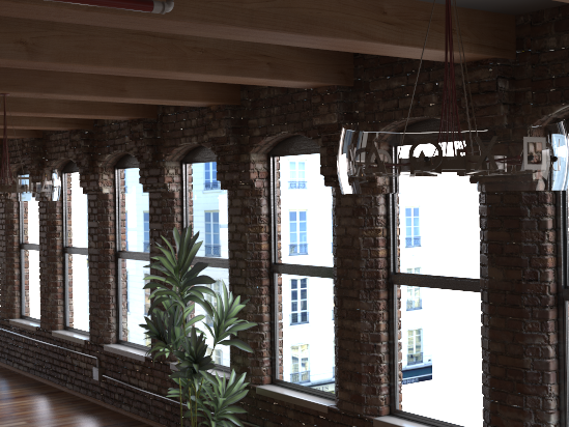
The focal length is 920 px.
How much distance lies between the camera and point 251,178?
25.9 ft

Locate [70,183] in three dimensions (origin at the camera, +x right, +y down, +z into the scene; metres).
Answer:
(-2.67, -0.37, 11.36)

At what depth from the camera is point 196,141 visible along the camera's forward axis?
8.55 metres

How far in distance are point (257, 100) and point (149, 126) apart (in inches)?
67.8

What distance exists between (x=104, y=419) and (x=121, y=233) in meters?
2.05

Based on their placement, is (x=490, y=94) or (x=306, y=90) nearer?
(x=490, y=94)

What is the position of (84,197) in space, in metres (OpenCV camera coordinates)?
(-2.43, -0.20, 11.06)

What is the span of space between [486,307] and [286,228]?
236 centimetres

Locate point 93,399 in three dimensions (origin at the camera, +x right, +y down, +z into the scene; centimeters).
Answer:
(-219, 214, 1048)

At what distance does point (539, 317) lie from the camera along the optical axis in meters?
5.66

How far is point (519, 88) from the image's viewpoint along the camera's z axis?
221 inches

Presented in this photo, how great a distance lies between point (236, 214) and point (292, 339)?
47.6 inches

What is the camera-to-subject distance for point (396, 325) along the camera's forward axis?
6.81 metres

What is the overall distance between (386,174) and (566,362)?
124 inches

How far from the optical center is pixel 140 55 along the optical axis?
5.72 m

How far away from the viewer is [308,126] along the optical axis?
7.23m

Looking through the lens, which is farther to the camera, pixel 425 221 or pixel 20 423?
pixel 20 423

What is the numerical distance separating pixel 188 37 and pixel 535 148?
3416mm

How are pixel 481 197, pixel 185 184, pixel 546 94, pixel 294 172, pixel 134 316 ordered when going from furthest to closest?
pixel 134 316 → pixel 185 184 → pixel 294 172 → pixel 481 197 → pixel 546 94

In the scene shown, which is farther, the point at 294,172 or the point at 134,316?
the point at 134,316

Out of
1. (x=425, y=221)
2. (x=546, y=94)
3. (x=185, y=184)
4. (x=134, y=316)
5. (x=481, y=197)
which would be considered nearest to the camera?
(x=546, y=94)

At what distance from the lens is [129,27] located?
4.31 meters

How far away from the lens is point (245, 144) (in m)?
7.94
